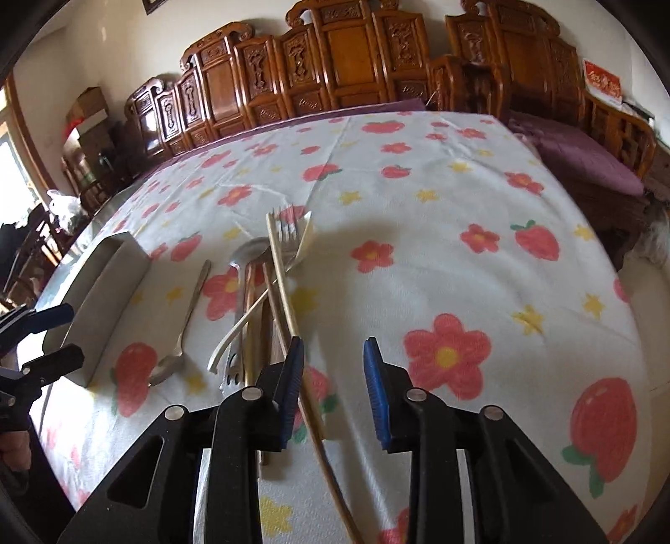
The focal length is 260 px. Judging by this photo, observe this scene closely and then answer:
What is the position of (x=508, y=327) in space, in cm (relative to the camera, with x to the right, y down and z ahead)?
(11.6, 2.9, 14.0)

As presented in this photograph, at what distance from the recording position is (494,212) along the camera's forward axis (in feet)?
0.684

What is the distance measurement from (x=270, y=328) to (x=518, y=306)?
178mm

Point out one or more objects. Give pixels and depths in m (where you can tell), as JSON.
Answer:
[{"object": "purple cushioned seat", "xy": [586, 163]}, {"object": "chopsticks", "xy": [284, 288], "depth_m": 0.189}]

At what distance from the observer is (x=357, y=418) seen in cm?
13.0

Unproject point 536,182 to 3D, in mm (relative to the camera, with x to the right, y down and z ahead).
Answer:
(251, -124, 227)

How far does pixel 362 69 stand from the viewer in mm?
842

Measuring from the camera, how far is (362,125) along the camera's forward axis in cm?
42.9

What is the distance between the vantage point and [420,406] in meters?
0.073

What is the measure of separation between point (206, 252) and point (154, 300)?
8.3 centimetres

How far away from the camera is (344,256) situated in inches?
8.32

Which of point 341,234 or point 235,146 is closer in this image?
point 341,234

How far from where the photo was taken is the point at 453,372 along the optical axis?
13.3 cm

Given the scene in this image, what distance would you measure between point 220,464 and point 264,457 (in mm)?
95

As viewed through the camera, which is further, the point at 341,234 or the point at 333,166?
the point at 333,166

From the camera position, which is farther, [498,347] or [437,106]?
[437,106]

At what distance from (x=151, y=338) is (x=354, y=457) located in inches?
8.30

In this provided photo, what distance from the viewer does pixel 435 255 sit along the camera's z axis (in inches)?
7.52
